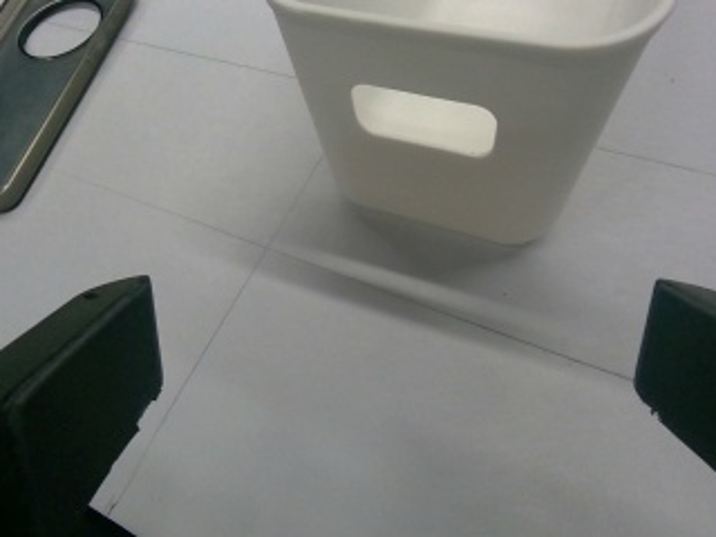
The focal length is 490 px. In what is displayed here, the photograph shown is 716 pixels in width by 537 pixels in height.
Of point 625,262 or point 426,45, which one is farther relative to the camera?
point 625,262

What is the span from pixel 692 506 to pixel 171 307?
0.185m

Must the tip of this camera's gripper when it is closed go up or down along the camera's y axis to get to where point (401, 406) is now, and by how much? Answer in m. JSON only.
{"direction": "down", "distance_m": 0.040}

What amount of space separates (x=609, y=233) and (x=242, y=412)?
0.150m

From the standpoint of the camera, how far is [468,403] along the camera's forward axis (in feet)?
0.528

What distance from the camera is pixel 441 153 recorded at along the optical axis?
0.472 ft

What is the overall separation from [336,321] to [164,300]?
0.233ft

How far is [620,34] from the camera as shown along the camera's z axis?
3.81 inches

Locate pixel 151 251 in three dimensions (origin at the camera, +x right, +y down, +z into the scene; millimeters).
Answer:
(-88, -7, 205)

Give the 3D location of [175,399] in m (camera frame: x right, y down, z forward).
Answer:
(-0.065, 0.047, 0.173)

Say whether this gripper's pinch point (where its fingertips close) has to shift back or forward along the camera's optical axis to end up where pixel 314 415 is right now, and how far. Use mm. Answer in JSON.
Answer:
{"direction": "forward", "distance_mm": 53}

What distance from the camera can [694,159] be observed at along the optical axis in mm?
195

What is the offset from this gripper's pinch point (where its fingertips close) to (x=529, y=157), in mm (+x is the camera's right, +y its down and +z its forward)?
(40, -37, 21)

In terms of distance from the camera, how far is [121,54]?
27.2cm

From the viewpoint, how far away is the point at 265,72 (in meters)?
0.249

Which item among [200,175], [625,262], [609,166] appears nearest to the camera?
[625,262]

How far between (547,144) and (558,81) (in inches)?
0.88

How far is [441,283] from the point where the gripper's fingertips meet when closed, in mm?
74

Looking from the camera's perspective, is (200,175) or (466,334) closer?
(466,334)

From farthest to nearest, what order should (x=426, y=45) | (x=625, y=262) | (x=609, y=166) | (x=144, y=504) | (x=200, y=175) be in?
(x=200, y=175) > (x=609, y=166) > (x=625, y=262) > (x=144, y=504) > (x=426, y=45)

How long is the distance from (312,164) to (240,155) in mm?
35

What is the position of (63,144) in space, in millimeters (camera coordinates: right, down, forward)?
(-149, -63, 243)

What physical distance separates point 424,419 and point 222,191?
12.9cm

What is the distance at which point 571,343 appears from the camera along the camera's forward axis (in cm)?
16.7

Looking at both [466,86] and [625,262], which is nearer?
[466,86]

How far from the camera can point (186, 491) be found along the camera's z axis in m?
0.158

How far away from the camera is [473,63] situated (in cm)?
11.0
